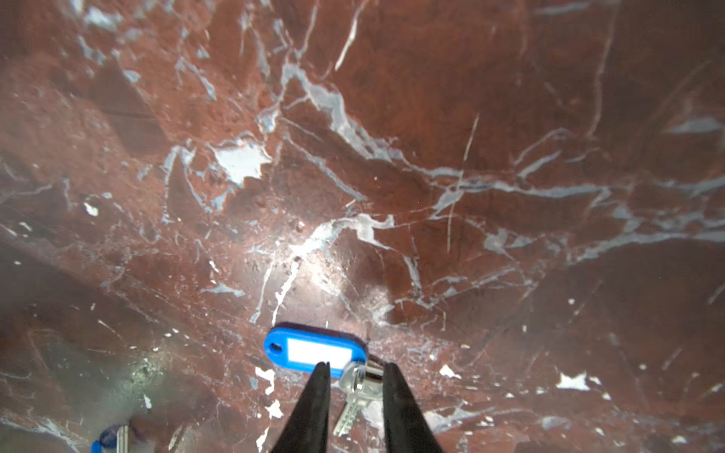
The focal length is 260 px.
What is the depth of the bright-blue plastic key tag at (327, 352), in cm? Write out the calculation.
Physical span ≈ 4.8 cm
Opposite edges: (264, 340), (365, 360)
Span in the image = √((365 - 264)² + (360 - 340)²) = 103 px
Distance = focal length · physical span / span in the image = 260 · 4.8 / 103 = 12.1 cm
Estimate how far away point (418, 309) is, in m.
0.105
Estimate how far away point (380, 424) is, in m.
0.131
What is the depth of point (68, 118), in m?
0.101
